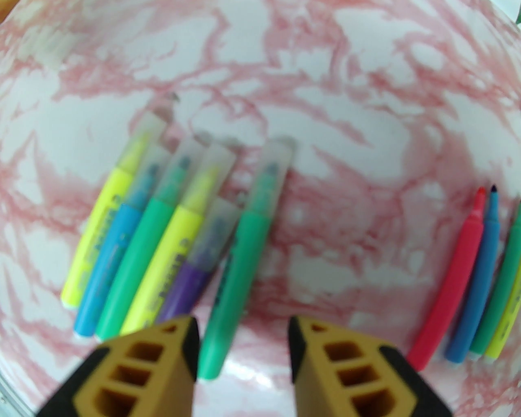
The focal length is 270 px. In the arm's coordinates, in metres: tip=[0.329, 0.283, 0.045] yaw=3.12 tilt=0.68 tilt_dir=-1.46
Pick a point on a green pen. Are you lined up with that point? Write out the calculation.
Green pen: at (243, 261)
Going straight down, the gripper lands at: (257, 308)
Offset right in the picture: about -0.006 m
Offset up in the picture: about 0.026 m
Picture right, in the arm's axes = (cos(yaw), sin(yaw)) = (cos(3.12), sin(3.12)) = (-1.000, 0.022)
Picture up, in the arm's axes = (-sin(yaw), cos(yaw)) = (-0.022, -1.000)
Move = offset right * picture right + offset up * picture up = -0.006 * (-1.000, 0.022) + 0.026 * (-0.022, -1.000) = (0.005, -0.026) m
Target = tip + move = (0.329, 0.283) + (0.005, -0.026) = (0.334, 0.257) m
Length of the move = sqrt(0.005^2 + (-0.026)^2) = 0.026 m
Lined up (within 0.02 m)? 0.026 >= 0.02, so no
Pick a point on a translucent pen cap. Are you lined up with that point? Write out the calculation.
Translucent pen cap: at (217, 161)
Going straight down, the gripper lands at: (257, 308)
Offset right in the picture: about -0.018 m
Offset up in the picture: about 0.075 m
Picture right, in the arm's axes = (cos(yaw), sin(yaw)) = (cos(3.12), sin(3.12)) = (-1.000, 0.022)
Picture up, in the arm's axes = (-sin(yaw), cos(yaw)) = (-0.022, -1.000)
Move = offset right * picture right + offset up * picture up = -0.018 * (-1.000, 0.022) + 0.075 * (-0.022, -1.000) = (0.016, -0.075) m
Target = tip + move = (0.329, 0.283) + (0.016, -0.075) = (0.345, 0.208) m
Length of the move = sqrt(0.016^2 + (-0.075)^2) = 0.077 m
Lined up (within 0.02 m)? 0.077 >= 0.02, so no
